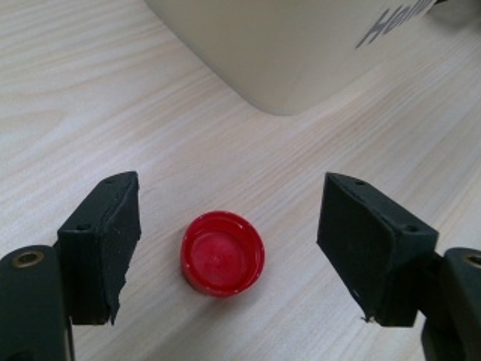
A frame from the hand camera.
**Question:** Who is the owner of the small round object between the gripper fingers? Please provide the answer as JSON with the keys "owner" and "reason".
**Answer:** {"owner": null, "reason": "The photo does not show who owns the object."}

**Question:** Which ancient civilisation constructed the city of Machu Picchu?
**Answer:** The Inca civilisation.

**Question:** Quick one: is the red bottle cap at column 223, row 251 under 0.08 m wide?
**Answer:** Yes

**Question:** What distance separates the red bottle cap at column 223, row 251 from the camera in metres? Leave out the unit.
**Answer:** 0.133

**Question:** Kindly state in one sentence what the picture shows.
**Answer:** The picture shows a red cap on a light wood-grain surface, with black gripper fingers on either side and part of a pale container-like object behind it.

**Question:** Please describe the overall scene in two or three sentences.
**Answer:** A small, round red cap lies on a pale wood-grain surface between the two black fingers of a gripper. Behind it, at the top of the view, stands part of a pale beige or off-white object with a rounded corner and some dark lettering.

